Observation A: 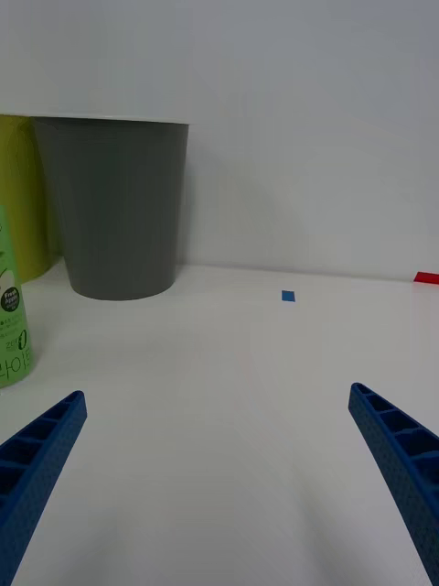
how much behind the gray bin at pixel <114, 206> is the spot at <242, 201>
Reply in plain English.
It's 16.7 cm deeper.
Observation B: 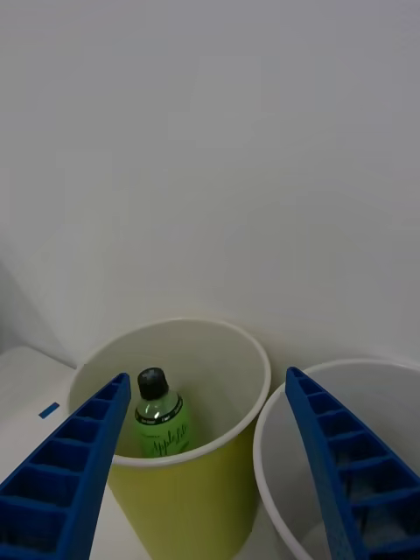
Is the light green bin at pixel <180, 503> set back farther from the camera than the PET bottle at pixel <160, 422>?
No.
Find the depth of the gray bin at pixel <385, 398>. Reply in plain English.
Maybe 33.0 cm.
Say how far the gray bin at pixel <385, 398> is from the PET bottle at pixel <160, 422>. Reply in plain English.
It comes to 22.2 cm.
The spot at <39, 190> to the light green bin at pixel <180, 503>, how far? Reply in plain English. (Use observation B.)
~45.7 cm
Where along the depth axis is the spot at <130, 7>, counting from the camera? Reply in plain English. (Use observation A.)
49.6 cm.
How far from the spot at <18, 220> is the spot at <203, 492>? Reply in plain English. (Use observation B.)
It's about 51.6 cm.
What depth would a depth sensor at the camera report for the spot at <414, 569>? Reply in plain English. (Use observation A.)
19.9 cm.
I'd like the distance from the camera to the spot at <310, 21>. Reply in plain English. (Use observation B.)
About 24.7 cm.
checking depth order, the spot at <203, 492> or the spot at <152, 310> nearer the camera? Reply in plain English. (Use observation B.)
the spot at <203, 492>
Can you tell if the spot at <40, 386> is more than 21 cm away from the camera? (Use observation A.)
Yes.
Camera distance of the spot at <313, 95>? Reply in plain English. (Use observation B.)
I'd estimate 26.6 cm.
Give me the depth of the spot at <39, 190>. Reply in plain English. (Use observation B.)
The camera is 51.4 cm from the spot at <39, 190>.
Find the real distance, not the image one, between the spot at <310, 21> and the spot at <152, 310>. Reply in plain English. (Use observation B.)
They're about 36.8 cm apart.
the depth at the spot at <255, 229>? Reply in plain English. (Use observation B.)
It's 34.1 cm away.
